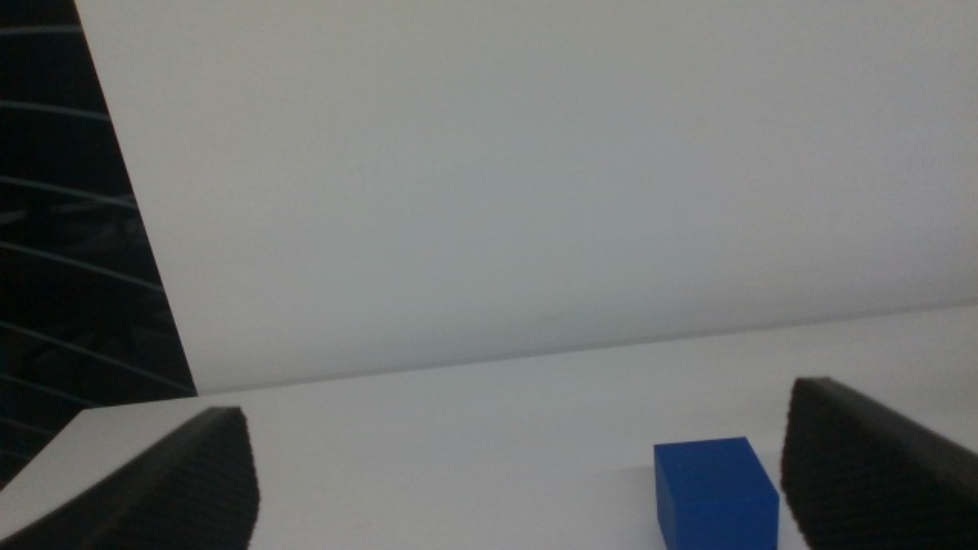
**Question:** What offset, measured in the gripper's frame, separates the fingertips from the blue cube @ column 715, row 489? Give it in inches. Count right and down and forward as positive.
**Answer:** (4.1, 5.8, 6.7)

